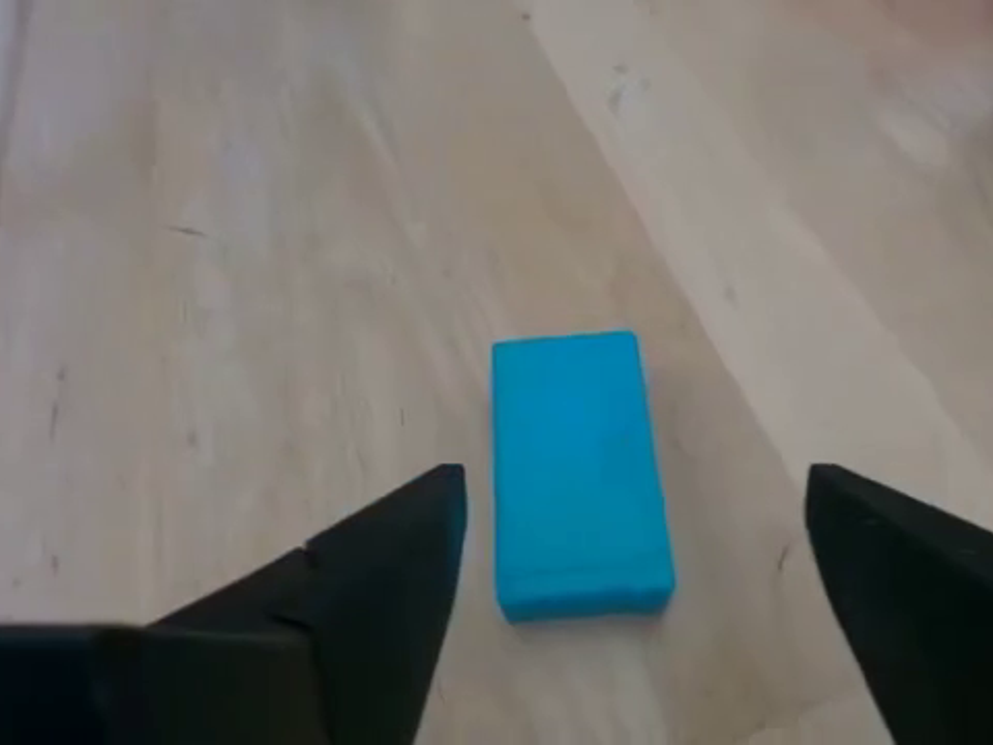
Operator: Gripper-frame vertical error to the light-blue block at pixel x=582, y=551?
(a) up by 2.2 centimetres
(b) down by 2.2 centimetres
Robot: (b) down by 2.2 centimetres
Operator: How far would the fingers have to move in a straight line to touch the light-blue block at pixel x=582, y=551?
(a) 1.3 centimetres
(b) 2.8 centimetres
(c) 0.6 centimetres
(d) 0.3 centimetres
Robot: (b) 2.8 centimetres
